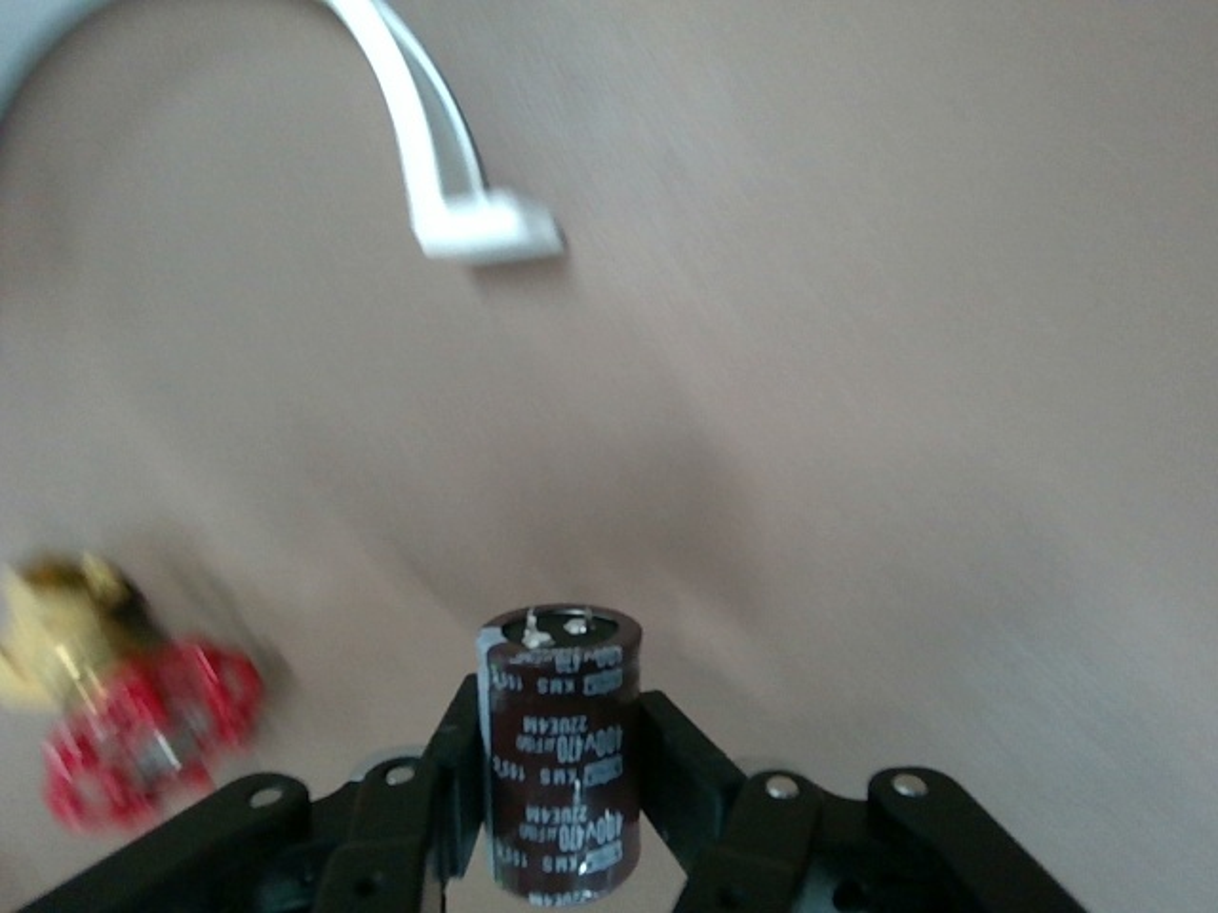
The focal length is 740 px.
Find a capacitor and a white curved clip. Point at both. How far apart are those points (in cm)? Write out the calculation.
Capacitor: pixel (556, 664), depth: about 12.1 cm
White curved clip: pixel (467, 219), depth: about 16.0 cm
Offset across the image: about 8.9 cm
Depth offset = 16.0 - 12.1 = 3.9 cm
Distance = sqrt(offset across the image^2 + depth offset^2) = sqrt(8.9^2 + 3.9^2) = 9.7 cm
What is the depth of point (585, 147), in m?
0.18
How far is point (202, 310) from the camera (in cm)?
20.0
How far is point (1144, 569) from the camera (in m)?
0.17
